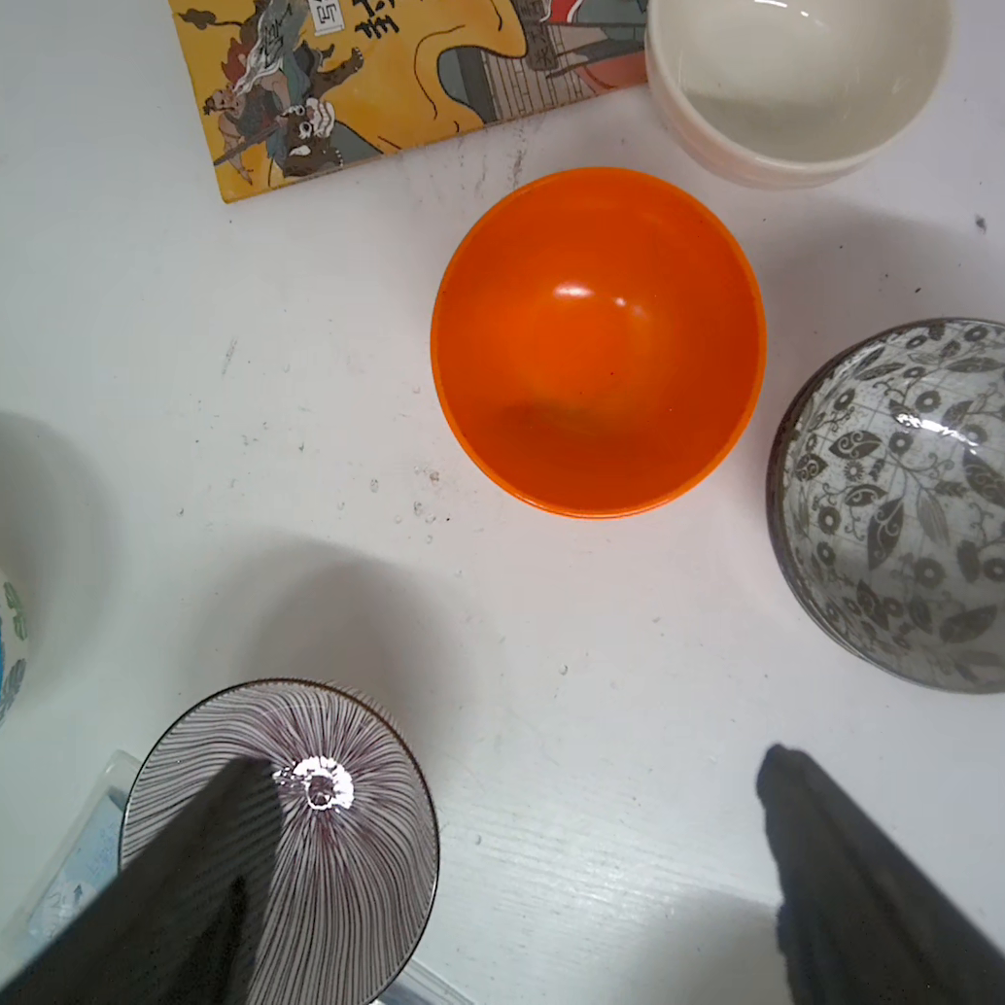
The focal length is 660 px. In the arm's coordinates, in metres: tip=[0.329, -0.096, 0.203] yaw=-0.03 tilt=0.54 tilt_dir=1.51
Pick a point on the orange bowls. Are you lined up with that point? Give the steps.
Orange bowls: at (597, 345)
Going straight down, the gripper lands at: (512, 570)
Error right in the image ≈ 0.035 m
Error up in the image ≈ 0.090 m
Image right, in the arm's axes = (cos(yaw), sin(yaw)) = (cos(-0.03), sin(-0.03)) = (1.000, -0.030)
Image up, in the arm's axes = (-sin(yaw), cos(yaw)) = (0.030, 1.000)
Move = error right × image right + error up × image up = 0.035 × (1.000, -0.030) + 0.090 × (0.030, 1.000) = (0.038, 0.089) m
New position = tip + move = (0.329, -0.096) + (0.038, 0.089) = (0.367, -0.007) m
Length of the move = √(0.038² + 0.089²) = 0.097 m
Lined up (within 0.02 m)? 0.097 ≥ 0.02, so no
